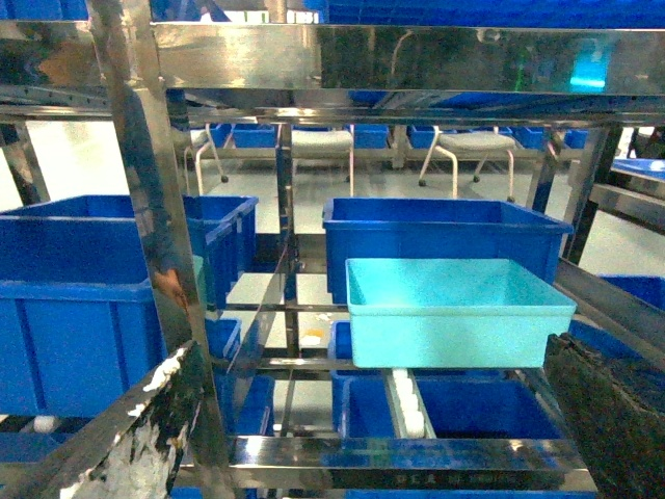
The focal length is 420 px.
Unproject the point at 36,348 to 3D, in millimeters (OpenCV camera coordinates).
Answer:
(-321, 97, 448)

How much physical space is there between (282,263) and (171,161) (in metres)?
0.669

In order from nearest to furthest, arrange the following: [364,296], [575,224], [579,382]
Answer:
[579,382], [364,296], [575,224]

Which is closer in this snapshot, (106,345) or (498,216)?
(106,345)

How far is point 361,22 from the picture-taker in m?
0.285

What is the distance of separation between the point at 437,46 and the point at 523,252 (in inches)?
25.82

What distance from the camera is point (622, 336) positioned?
76.0 centimetres

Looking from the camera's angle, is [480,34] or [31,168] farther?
[31,168]

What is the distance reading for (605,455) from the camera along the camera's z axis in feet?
0.268

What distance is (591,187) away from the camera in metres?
1.006

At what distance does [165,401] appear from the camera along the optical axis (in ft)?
0.263

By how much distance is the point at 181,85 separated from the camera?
0.258 metres

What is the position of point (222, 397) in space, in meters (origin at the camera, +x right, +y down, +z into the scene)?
(-0.114, 0.138, 0.415)

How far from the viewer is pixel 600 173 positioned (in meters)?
0.988

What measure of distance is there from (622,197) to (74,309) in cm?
102.2

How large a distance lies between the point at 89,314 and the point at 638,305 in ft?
2.820

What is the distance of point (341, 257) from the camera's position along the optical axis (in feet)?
2.700
